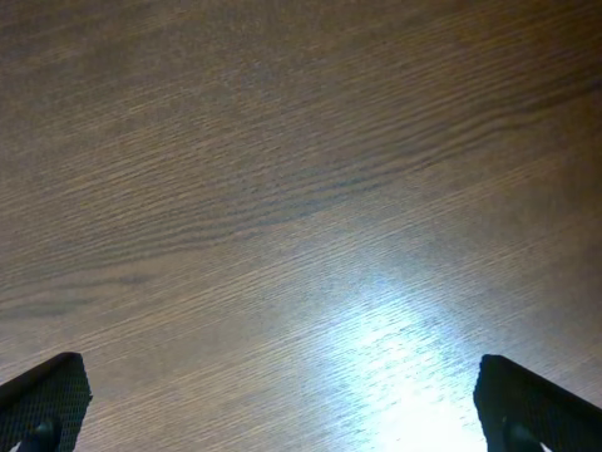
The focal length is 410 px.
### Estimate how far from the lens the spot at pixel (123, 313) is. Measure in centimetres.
24.6

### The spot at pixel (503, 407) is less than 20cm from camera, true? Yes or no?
yes

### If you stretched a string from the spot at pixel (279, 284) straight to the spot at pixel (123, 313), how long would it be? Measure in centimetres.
9.9

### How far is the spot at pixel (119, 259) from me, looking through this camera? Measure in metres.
0.240

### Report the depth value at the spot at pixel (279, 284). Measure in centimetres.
26.4

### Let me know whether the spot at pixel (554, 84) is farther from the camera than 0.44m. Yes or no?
no

